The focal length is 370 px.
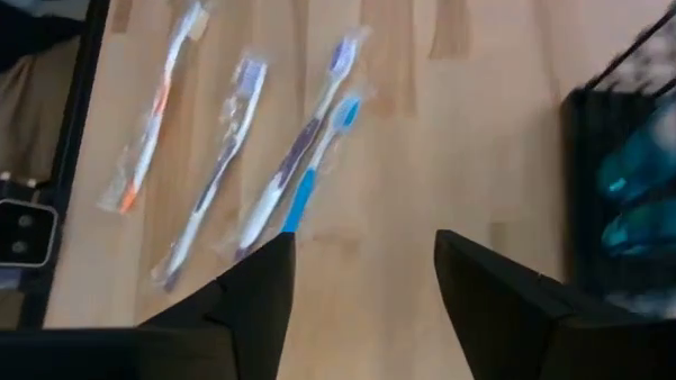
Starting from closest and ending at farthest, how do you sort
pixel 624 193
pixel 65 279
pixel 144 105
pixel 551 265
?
1. pixel 624 193
2. pixel 551 265
3. pixel 65 279
4. pixel 144 105

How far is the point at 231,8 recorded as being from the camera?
317 mm

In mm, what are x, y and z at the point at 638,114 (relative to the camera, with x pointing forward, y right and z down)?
(252, 209, -53)

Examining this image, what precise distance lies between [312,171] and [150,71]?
17.0cm

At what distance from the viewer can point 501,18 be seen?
289 millimetres

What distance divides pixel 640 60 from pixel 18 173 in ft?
1.624

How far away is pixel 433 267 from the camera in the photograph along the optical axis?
251 mm

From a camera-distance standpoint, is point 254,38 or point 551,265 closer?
point 551,265

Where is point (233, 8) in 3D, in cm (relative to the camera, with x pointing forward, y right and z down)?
(31.6, -9.1, -15.8)

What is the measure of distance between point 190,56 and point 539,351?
325 millimetres

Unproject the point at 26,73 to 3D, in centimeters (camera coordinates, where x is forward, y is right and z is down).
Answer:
(32.6, -28.1, -10.5)

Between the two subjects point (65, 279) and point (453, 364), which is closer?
point (453, 364)

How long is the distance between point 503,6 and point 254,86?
0.210 m

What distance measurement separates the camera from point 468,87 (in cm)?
27.8

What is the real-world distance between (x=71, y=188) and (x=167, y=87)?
0.365 ft

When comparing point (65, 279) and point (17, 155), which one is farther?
point (17, 155)

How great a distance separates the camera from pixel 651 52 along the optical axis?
26.7 centimetres

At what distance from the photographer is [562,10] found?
0.933 ft

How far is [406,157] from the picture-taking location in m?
0.270

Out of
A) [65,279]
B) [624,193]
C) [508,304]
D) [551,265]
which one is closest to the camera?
[508,304]

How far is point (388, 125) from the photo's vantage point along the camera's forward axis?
277mm

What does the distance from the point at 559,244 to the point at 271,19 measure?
0.282 meters

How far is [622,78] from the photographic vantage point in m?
0.265
